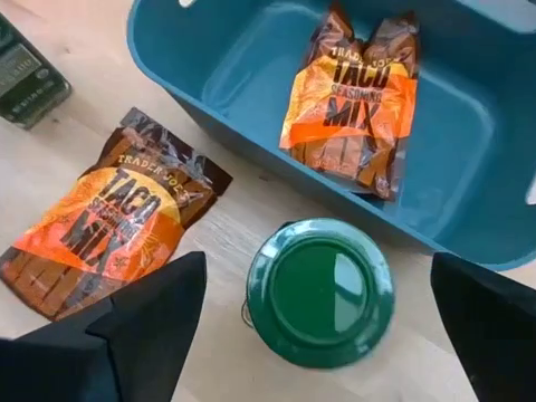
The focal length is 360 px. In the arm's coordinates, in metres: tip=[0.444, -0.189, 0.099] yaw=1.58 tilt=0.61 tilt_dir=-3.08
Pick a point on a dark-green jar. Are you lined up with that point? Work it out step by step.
Dark-green jar: at (318, 293)
Where the gripper would land if lowered vertically: (319, 263)
Gap right in the picture ≈ -0.001 m
Gap up in the picture ≈ -0.009 m
Picture right, in the arm's axes = (cos(yaw), sin(yaw)) = (cos(1.58), sin(1.58)) = (-0.009, 1.000)
Picture up, in the arm's axes = (-sin(yaw), cos(yaw)) = (-1.000, -0.009)
Move = gap right × picture right + gap up × picture up = -0.001 × (-0.009, 1.000) + (-0.009) × (-1.000, -0.009) = (0.009, -0.001) m
Goal = tip + move = (0.444, -0.189) + (0.009, -0.001) = (0.453, -0.190) m
Length of the move = √(0.009² + (-0.001)²) = 0.009 m
Lined up (within 0.02 m)? 0.009 < 0.02, so yes
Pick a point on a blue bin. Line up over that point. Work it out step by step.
Blue bin: at (485, 168)
Where the gripper would land if lowered vertically: (319, 263)
Gap right in the picture ≈ 0.107 m
Gap up in the picture ≈ 0.066 m
Picture right, in the arm's axes = (cos(yaw), sin(yaw)) = (cos(1.58), sin(1.58)) = (-0.009, 1.000)
Picture up, in the arm's axes = (-sin(yaw), cos(yaw)) = (-1.000, -0.009)
Move = gap right × picture right + gap up × picture up = 0.107 × (-0.009, 1.000) + 0.066 × (-1.000, -0.009) = (-0.067, 0.106) m
Goal = tip + move = (0.444, -0.189) + (-0.067, 0.106) = (0.377, -0.083) m
Length of the move = √((-0.067)² + 0.106²) = 0.125 m
Already lined up (within 0.02 m)? 0.125 ≥ 0.02, so no
